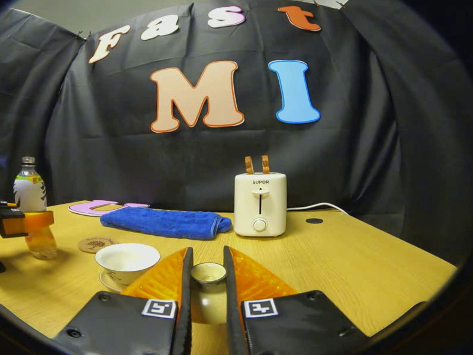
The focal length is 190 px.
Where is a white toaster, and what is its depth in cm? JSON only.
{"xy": [260, 188], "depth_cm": 42.3}
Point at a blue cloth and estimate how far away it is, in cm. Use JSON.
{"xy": [195, 225], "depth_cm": 47.6}
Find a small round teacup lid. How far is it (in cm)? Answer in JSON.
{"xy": [92, 244], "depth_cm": 34.9}
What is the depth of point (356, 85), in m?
0.557
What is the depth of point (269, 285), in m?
0.076
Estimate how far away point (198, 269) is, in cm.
10.6
